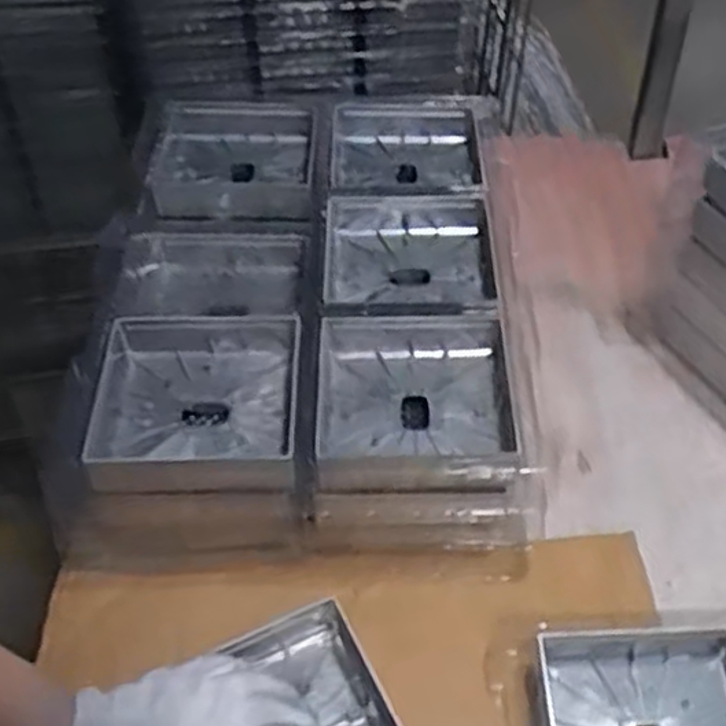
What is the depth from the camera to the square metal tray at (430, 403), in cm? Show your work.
Opposite edges: (317, 405), (512, 405)
Real size parallel to the image plane ≈ 13.7 cm
Apparent size = 512 − 317 = 195 px
Focal length ≈ 930 px
Depth = focal length × real size ÷ apparent size = 930 × 13.7 ÷ 195 = 65.3 cm
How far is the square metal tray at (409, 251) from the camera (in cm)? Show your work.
Opposite edges: (326, 250), (491, 253)
Real size parallel to the image plane ≈ 13.3 cm
Apparent size = √((491 − 326)² + (253 − 250)²) = 165 px
Depth = focal length × real size ÷ apparent size = 930 × 13.3 ÷ 165 = 75.0 cm
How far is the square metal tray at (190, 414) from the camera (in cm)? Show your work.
Opposite edges: (91, 408), (295, 406)
Real size parallel to the image plane ≈ 14.3 cm
Apparent size = √((295 − 91)² + (408 − 406)²) = 204 px
Depth = focal length × real size ÷ apparent size = 930 × 14.3 ÷ 204 = 65.2 cm
